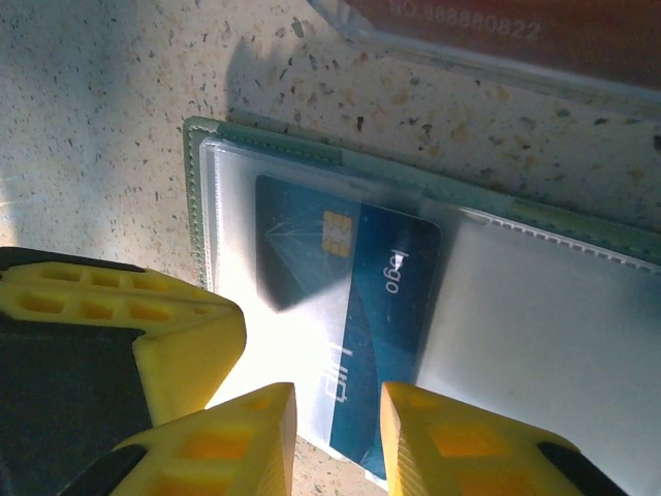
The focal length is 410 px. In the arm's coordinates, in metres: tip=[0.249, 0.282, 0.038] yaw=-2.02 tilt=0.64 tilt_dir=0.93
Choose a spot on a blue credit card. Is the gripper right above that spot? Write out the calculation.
Blue credit card: pixel (320, 238)
Where the gripper would land: (382, 359)
Offset right in the picture ≈ -0.018 m
Offset up in the picture ≈ 0.031 m
Picture right, in the arm's axes = (cos(yaw), sin(yaw)) = (cos(-2.02), sin(-2.02)) = (-0.434, -0.901)
Picture up, in the arm's axes = (-sin(yaw), cos(yaw)) = (0.901, -0.434)
Move = offset right · picture right + offset up · picture up = -0.018 · (-0.434, -0.901) + 0.031 · (0.901, -0.434) = (0.036, 0.003) m
Goal = tip + move = (0.249, 0.282) + (0.036, 0.003) = (0.285, 0.285) m
Length of the move = √(0.036² + 0.003²) = 0.036 m
Lined up (within 0.02 m)? 0.036 ≥ 0.02, so no
